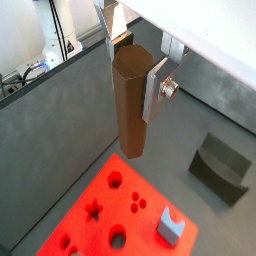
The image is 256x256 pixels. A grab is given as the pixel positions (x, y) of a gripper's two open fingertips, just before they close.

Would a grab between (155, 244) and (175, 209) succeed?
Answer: Yes

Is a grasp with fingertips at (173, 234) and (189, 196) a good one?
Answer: No

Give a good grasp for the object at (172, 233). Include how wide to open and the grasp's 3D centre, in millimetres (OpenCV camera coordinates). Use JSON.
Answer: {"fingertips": [[163, 242], [173, 218]], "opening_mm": 40, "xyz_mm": [84, 145, 298]}

